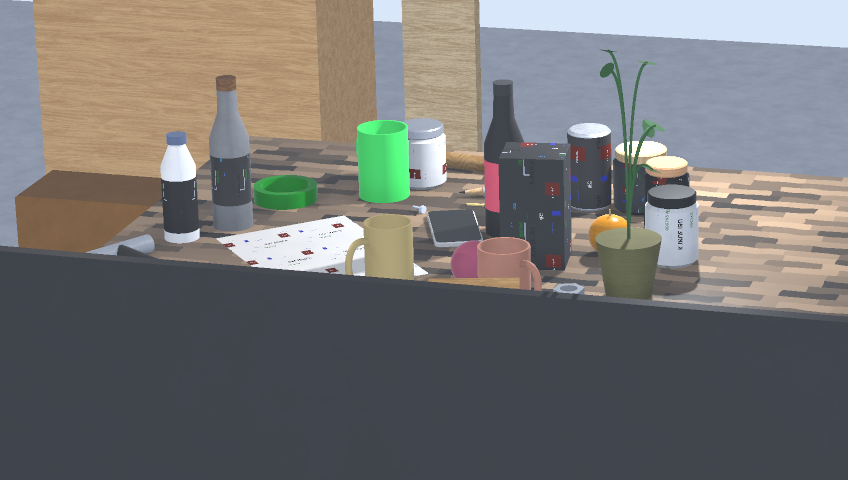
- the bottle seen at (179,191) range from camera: 4.39 meters.
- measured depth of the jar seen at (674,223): 4.22 meters.
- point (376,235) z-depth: 4.10 meters.
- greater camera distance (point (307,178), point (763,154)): Point (763,154).
